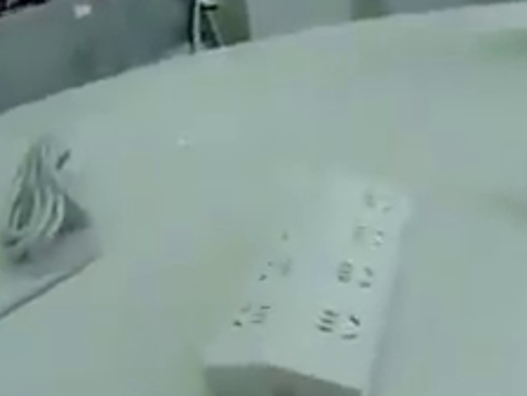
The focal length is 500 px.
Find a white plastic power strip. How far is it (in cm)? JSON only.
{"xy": [302, 335], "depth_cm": 26.0}
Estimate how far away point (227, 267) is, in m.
0.37
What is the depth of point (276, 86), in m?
0.79
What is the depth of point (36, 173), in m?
0.46
